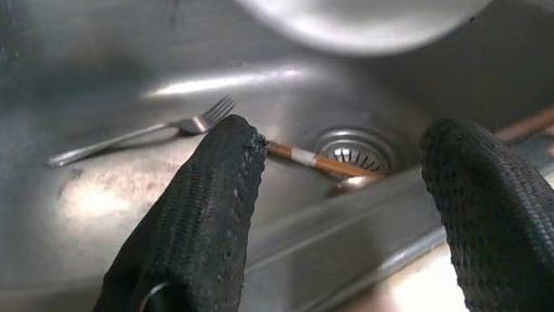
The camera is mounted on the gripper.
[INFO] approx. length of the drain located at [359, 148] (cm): 8.5
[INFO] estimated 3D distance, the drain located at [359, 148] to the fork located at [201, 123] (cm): 17.7
